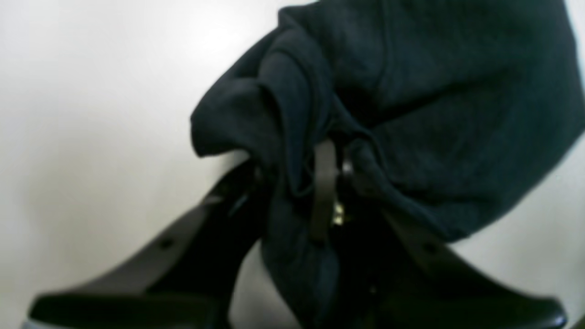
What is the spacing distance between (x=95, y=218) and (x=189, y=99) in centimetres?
7.4

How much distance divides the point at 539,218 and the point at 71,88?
28.7cm

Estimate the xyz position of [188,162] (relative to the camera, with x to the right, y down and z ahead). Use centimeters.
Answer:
(-5.5, -0.2, 12.6)

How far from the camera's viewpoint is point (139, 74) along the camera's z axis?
11.9cm

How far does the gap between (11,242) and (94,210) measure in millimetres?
40

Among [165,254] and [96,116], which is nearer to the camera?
[165,254]

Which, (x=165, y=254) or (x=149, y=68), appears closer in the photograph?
(x=165, y=254)

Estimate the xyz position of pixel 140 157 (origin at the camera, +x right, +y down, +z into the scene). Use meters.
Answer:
(-0.077, -0.005, 0.121)

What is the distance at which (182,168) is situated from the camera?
125 millimetres

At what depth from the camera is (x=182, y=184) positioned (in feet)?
0.412

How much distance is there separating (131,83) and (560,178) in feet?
0.895

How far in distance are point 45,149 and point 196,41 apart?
0.087 metres

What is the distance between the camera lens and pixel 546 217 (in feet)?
0.557

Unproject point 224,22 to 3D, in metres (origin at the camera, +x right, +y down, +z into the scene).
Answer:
(-0.037, -0.073, 0.125)

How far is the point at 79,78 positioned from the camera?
114 mm

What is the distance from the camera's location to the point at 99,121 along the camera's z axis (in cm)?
11.7

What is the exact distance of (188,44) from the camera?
122 millimetres

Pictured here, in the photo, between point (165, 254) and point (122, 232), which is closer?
point (165, 254)

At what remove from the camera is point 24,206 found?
0.373 ft

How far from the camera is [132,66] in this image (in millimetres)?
118

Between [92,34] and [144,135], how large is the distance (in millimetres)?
51
